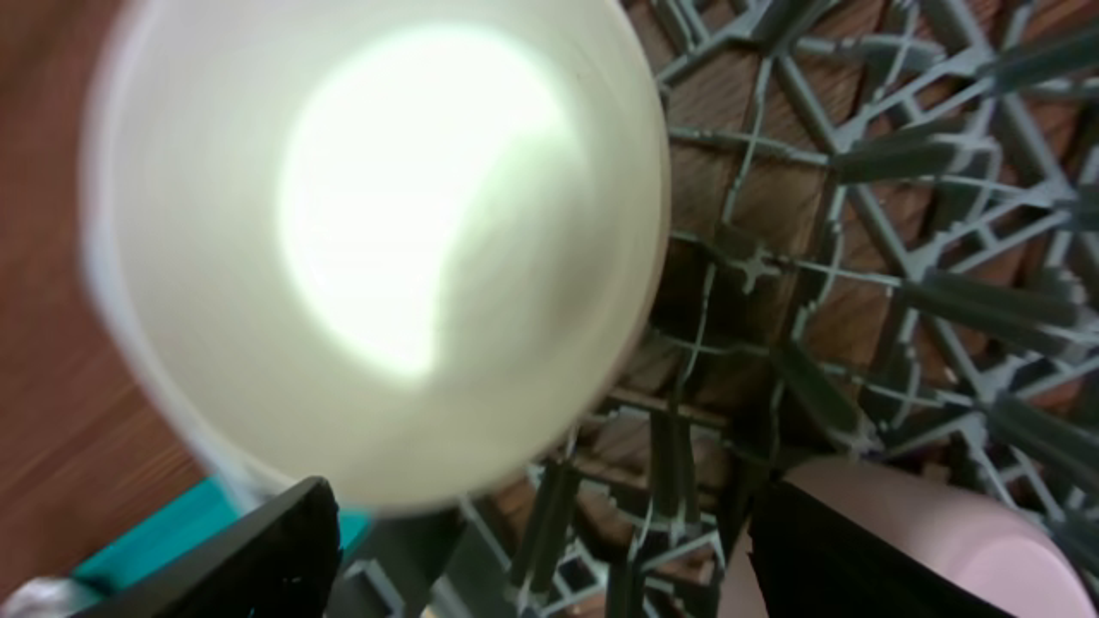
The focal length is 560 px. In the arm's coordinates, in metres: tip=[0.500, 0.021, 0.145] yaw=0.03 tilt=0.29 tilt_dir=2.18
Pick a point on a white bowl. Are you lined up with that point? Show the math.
White bowl: at (311, 333)
Going straight down, the gripper lands at: (602, 328)
Offset right in the image: about -0.064 m
Offset up in the image: about 0.020 m
Image right, in the arm's axes = (cos(yaw), sin(yaw)) = (cos(0.03), sin(0.03)) = (1.000, 0.030)
Image up, in the arm's axes = (-sin(yaw), cos(yaw)) = (-0.030, 1.000)
Move = offset right * image right + offset up * image up = -0.064 * (1.000, 0.030) + 0.020 * (-0.030, 1.000) = (-0.065, 0.018) m
New position = tip + move = (0.500, 0.021) + (-0.065, 0.018) = (0.435, 0.039) m
Distance to move = sqrt((-0.065)^2 + 0.018^2) = 0.067 m
Lined up (within 0.02 m)? 0.067 >= 0.02, so no
